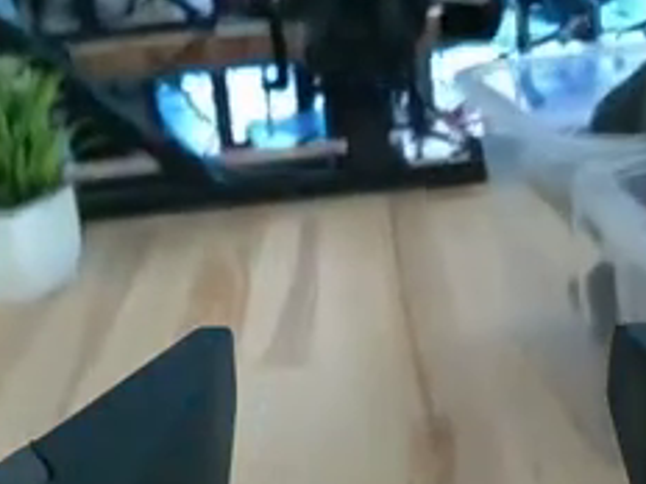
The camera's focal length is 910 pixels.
<question>Which is the closer of the two, the spot at pixel 483,337 or the spot at pixel 190,365? Reply in plain English.</question>
<answer>The spot at pixel 190,365 is closest.</answer>
<question>Which is the closer of the two, the spot at pixel 260,246 or the spot at pixel 536,137? Reply in plain English.</question>
<answer>The spot at pixel 536,137 is closest.</answer>
<question>Which is the closer of the two, the spot at pixel 224,418 or the spot at pixel 363,407? Reply in plain English.</question>
<answer>The spot at pixel 224,418 is closest.</answer>
